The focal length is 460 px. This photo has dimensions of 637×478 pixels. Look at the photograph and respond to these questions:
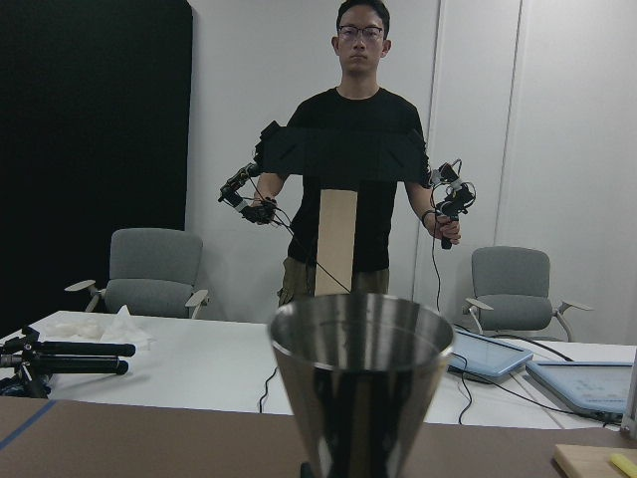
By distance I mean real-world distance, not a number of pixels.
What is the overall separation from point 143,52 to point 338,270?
167.3 cm

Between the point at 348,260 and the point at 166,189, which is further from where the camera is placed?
the point at 166,189

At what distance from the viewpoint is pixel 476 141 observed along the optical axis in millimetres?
2453

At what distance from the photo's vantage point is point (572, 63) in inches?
95.19

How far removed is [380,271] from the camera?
1.648 m

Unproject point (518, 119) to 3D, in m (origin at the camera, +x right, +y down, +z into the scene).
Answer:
(1.051, -0.648, 2.443)

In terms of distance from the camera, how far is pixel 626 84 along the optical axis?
2.444 metres

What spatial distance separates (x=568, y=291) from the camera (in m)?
2.592

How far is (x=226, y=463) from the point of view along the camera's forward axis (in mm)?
509

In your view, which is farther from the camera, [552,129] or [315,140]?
[552,129]

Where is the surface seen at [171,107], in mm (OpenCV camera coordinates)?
(-723, -661, 2272)

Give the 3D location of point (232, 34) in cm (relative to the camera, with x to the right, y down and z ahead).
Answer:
(-43.8, -104.7, 233.8)

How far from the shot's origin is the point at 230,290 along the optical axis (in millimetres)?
2535

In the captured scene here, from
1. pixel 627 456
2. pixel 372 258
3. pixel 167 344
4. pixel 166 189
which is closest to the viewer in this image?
pixel 627 456

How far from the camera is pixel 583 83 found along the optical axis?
7.988 feet

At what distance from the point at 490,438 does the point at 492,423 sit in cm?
27.8

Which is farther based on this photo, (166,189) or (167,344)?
(166,189)

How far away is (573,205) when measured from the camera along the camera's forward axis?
2.525 meters

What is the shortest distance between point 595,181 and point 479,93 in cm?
81.0

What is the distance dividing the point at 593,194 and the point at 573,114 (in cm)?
45.1

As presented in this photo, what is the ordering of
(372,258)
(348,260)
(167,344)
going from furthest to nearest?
(372,258), (348,260), (167,344)

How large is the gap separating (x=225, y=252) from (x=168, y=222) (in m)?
0.338

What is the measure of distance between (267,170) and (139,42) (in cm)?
148.6
